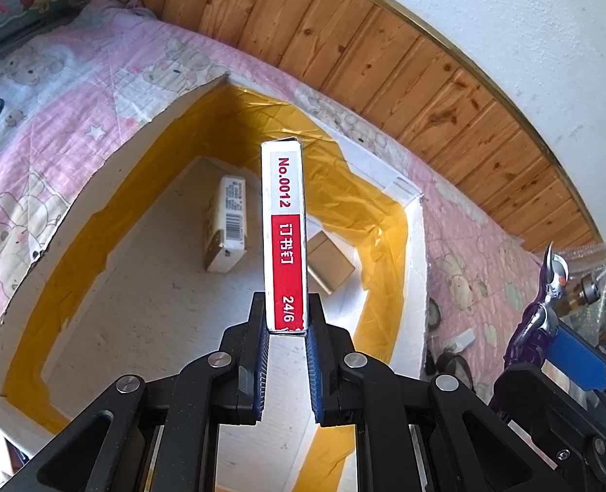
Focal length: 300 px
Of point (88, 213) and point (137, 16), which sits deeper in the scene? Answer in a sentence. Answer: Point (137, 16) is the farther one.
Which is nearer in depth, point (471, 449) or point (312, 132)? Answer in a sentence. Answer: The closer one is point (471, 449).
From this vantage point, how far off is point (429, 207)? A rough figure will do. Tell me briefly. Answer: About 499 millimetres from the camera.
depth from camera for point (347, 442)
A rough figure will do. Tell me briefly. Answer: Somewhere near 185 millimetres.
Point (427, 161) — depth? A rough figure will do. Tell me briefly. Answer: Close to 577 millimetres.
